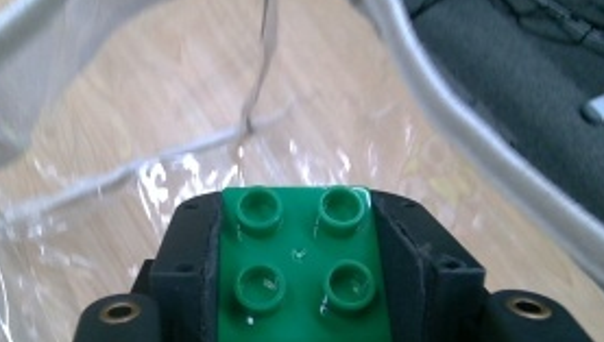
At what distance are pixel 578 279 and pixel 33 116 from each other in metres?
0.369

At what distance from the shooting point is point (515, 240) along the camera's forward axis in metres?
0.362

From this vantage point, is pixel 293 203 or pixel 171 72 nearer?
pixel 293 203

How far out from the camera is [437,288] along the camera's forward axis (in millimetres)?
72

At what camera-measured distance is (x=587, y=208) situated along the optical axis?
50.71 inches

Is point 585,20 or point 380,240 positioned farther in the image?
point 585,20

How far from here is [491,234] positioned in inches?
14.15

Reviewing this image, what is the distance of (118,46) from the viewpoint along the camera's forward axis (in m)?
0.360

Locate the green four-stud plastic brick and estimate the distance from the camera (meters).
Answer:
(302,316), 0.084 meters

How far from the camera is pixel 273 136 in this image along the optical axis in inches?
13.88

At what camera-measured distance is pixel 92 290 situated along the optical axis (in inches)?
10.34

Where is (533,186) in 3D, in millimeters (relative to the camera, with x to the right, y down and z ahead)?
(51, 4, 110)

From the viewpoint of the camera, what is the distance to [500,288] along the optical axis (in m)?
0.337

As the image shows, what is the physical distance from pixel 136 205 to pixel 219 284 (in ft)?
0.755

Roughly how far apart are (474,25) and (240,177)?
143.9cm

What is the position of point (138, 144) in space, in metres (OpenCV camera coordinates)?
(-0.113, -0.018, 0.319)

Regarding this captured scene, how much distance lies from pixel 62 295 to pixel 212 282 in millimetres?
224

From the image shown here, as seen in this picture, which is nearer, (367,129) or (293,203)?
(293,203)
